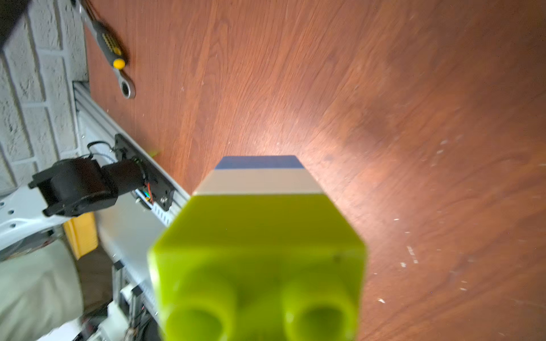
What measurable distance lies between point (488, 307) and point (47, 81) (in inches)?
32.29

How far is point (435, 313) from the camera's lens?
0.195 meters

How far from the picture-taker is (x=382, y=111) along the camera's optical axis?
0.562 feet

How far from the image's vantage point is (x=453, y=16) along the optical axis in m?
0.134

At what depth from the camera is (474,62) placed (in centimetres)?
13.5

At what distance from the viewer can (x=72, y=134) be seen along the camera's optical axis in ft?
1.760

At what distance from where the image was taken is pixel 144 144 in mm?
389

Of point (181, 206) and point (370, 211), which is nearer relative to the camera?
point (370, 211)

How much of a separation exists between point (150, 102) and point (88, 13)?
0.195m

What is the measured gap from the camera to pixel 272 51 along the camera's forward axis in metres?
0.206

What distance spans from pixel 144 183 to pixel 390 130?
44.2 cm

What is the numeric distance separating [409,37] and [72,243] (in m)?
0.993

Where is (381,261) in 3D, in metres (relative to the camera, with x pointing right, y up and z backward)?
(0.125, -0.095, -0.210)

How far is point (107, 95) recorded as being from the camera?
41.0 cm

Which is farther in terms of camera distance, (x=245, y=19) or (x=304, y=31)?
(x=245, y=19)

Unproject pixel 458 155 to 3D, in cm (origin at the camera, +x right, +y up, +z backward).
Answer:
(15.3, 1.0, -15.3)

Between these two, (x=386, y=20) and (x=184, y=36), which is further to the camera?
(x=184, y=36)

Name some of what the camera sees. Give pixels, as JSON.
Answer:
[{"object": "lime green brick", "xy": [260, 251]}, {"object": "white brick", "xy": [260, 182]}, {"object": "blue brick", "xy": [260, 162]}]
